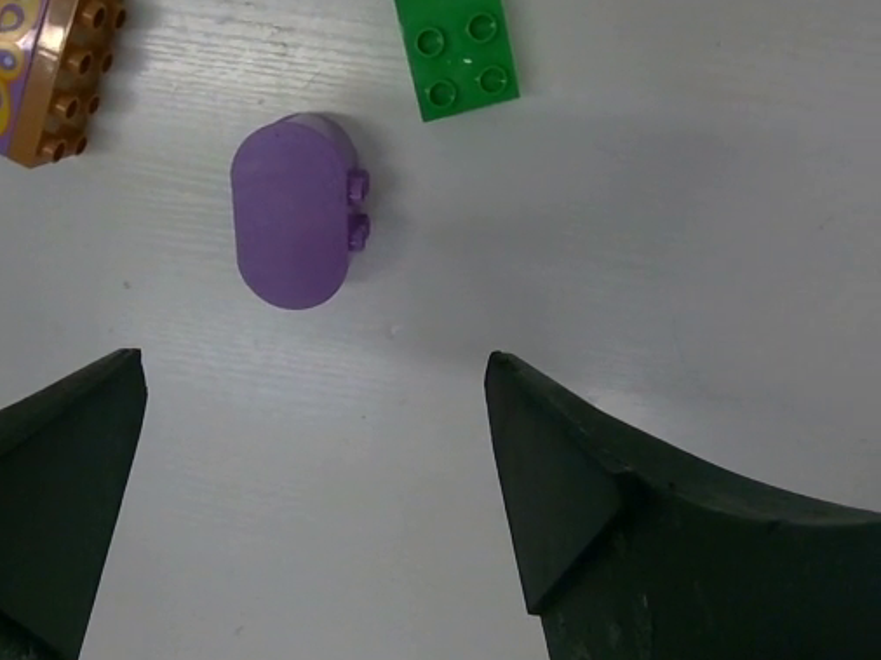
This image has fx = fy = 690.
Operator: To close up the space between the gripper and the green studded plastic block at pixel <450, 2>, which way should the gripper move sideways?
(a) right
(b) left
Robot: a
Operator: If the robot picked up the green studded plastic block at pixel <450, 2>, would it need to carry it left or right to reach the purple lego at pixel <298, 181>?
(a) left
(b) right
Robot: a
Operator: Does pushing the gripper 20 centimetres ahead make its fingertips undershoot the green studded plastic block at pixel <450, 2>?
(a) No
(b) Yes
Robot: a
Operator: The purple lego at pixel <298, 181> stays where it is. Does the green studded plastic block at pixel <450, 2> need to move up or down in the image to get there?
(a) up
(b) down
Robot: b
Operator: Would the fingertips move past the purple lego at pixel <298, 181> with the gripper advancing 20 centimetres?
(a) Yes
(b) No
Robot: a
